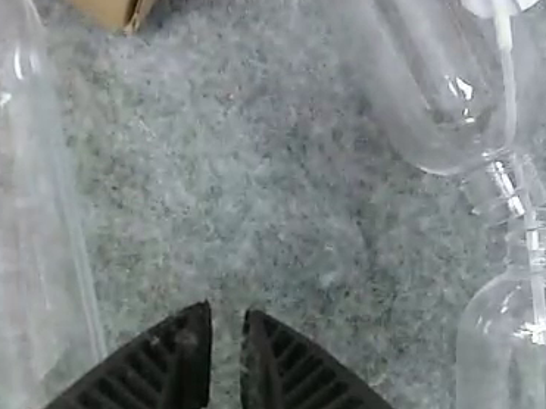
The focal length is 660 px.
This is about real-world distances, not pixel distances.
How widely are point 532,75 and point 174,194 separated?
0.12 metres

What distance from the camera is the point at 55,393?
0.14 meters

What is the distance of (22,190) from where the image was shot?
151 mm

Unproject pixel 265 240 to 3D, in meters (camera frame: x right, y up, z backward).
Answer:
(-0.002, -0.009, -0.166)

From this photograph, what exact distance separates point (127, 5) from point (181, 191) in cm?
4.6

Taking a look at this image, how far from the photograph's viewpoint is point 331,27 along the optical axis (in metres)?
0.19

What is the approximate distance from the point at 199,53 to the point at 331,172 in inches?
1.82

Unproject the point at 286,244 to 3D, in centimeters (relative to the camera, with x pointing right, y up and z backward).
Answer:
(0.3, -1.0, -16.7)

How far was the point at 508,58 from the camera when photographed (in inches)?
7.96

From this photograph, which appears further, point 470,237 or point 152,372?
point 470,237

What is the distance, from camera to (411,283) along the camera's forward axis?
0.578 feet

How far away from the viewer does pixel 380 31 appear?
192mm

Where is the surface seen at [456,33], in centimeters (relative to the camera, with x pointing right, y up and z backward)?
(5.5, 5.1, -20.0)

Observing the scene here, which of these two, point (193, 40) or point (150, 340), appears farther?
point (193, 40)

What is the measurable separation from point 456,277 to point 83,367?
10.0 centimetres

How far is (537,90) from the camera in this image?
8.07 inches

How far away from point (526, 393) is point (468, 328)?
2.3 centimetres

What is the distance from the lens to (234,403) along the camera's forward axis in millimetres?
154

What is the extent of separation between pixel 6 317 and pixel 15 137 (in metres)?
0.04

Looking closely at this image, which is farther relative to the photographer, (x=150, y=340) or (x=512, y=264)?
(x=512, y=264)

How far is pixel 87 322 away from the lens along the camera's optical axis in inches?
5.82
